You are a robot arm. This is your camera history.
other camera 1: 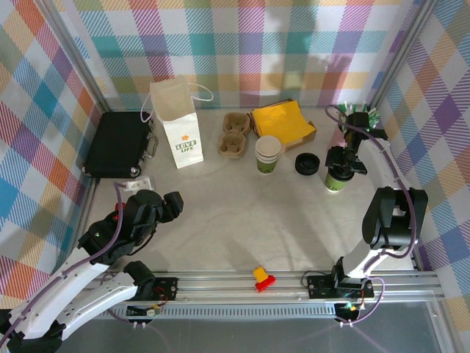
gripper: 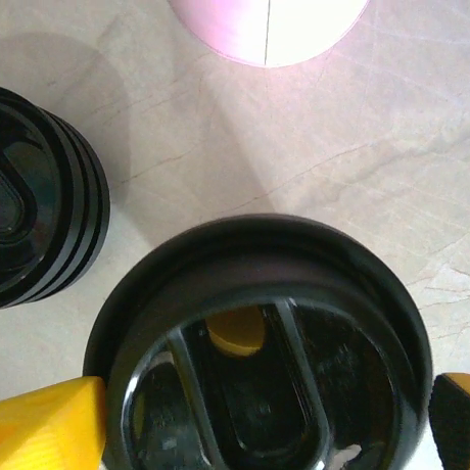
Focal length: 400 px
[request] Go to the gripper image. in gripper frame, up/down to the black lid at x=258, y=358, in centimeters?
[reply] up: 0.8 cm
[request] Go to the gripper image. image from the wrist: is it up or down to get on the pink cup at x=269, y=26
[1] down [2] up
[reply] 2
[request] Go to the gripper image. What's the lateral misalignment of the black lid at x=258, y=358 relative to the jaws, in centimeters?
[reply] left: 0.3 cm
